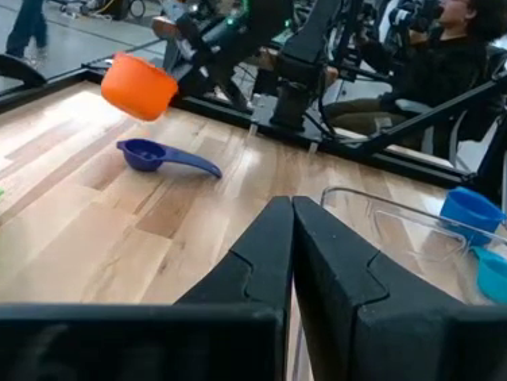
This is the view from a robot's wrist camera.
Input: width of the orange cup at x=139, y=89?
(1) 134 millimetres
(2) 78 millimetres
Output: (2)
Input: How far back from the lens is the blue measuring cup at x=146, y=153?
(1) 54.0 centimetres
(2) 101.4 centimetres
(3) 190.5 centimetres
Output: (1)
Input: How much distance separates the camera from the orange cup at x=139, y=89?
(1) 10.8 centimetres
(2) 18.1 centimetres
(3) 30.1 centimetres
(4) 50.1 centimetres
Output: (4)
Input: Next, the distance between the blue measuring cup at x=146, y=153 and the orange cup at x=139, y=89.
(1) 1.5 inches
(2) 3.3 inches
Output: (2)
